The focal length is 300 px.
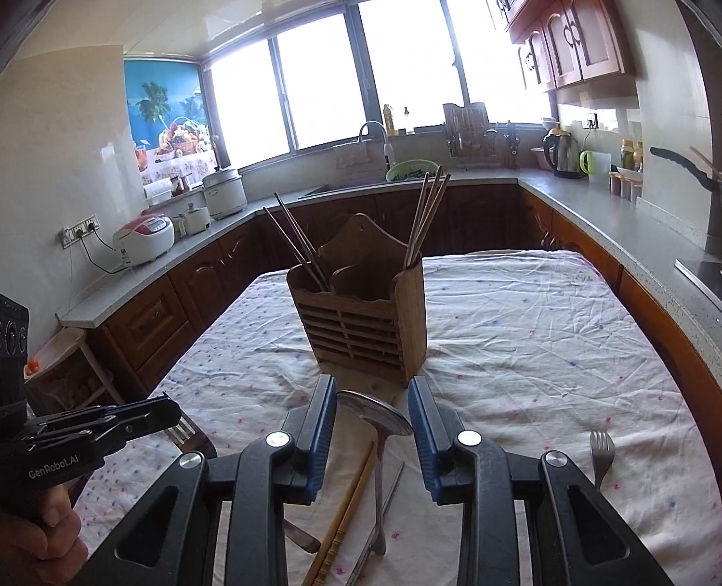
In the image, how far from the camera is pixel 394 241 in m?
0.33

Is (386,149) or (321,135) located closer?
(386,149)

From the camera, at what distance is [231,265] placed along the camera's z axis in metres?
1.44

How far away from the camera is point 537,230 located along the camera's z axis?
39.94 inches

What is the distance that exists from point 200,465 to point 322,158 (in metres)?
2.13

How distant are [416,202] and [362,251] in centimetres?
114.5

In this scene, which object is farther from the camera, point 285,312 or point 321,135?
point 321,135

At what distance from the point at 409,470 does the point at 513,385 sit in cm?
15.5

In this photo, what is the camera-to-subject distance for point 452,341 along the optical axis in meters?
0.39

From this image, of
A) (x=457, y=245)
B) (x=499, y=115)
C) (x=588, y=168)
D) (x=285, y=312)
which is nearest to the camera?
(x=285, y=312)

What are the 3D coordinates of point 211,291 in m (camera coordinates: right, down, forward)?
(-0.713, -0.012, 1.293)

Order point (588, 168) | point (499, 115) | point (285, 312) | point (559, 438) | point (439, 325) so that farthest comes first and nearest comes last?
point (499, 115) > point (588, 168) > point (285, 312) > point (439, 325) > point (559, 438)

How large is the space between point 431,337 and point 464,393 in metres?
0.11

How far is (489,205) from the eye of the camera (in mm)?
1291

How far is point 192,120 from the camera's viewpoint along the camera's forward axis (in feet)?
5.99

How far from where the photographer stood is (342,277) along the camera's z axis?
0.32 m

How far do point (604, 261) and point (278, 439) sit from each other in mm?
734

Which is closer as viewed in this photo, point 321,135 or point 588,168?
point 588,168

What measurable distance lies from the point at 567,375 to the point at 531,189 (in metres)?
1.00

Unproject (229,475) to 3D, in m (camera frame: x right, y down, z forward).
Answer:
(-0.037, 0.050, 0.065)

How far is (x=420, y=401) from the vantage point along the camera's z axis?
100 millimetres

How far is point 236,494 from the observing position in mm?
56

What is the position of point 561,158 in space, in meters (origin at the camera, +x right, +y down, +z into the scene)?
(0.984, -0.684, 1.112)
